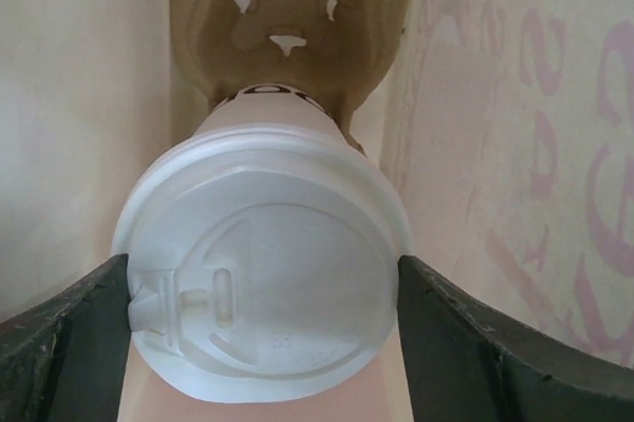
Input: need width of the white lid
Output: 2.6 inches or so.
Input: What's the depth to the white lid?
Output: Roughly 5.1 inches.
